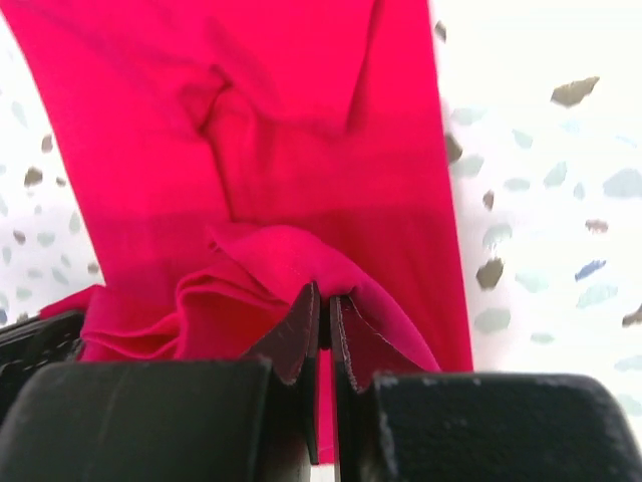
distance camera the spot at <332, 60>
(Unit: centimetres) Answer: approximately 18.8 centimetres
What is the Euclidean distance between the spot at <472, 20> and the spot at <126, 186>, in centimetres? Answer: approximately 21.2 centimetres
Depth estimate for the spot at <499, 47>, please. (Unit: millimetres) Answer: approximately 177 millimetres
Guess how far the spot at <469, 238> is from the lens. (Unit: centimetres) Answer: approximately 20.5 centimetres
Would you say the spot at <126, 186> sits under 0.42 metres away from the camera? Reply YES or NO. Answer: YES
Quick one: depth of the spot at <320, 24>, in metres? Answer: approximately 0.185 metres
